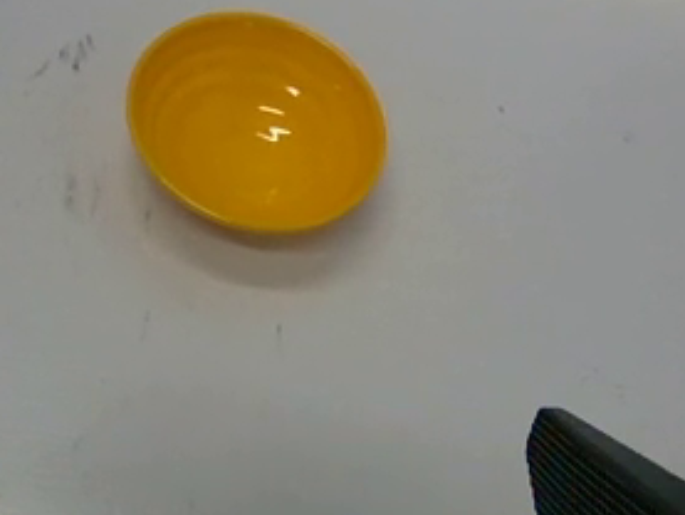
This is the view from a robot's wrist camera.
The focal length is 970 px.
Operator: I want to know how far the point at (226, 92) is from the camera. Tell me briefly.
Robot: 0.497 m or so.
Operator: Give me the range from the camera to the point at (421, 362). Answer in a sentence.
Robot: I'd say 0.480 m.
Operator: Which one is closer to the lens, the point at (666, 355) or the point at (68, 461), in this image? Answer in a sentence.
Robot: That's the point at (68, 461).
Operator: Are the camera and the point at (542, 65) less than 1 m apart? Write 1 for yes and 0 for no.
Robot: 1
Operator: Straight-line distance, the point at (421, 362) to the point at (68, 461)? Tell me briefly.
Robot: Roughly 0.177 m in a straight line.
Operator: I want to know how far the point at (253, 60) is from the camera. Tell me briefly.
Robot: Close to 0.500 m.
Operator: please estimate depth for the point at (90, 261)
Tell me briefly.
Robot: About 0.452 m from the camera.
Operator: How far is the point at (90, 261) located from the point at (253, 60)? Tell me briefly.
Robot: About 0.135 m apart.
